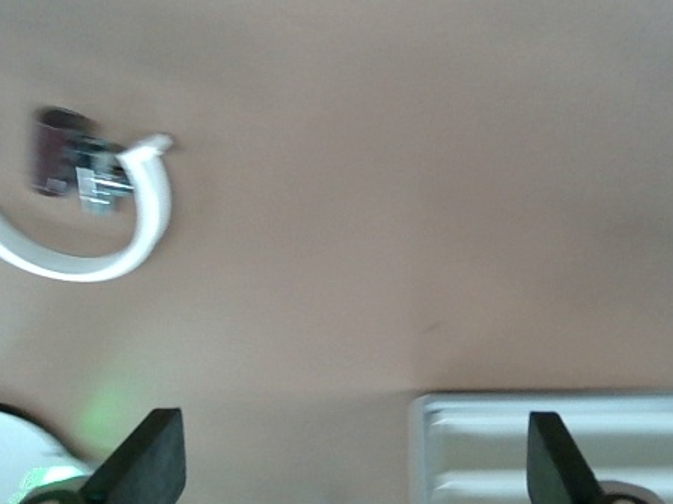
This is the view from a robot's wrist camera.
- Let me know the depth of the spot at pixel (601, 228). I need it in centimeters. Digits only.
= 44.1
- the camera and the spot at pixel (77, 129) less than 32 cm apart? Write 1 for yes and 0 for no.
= 0
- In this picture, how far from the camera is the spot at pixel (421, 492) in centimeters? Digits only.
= 46.7
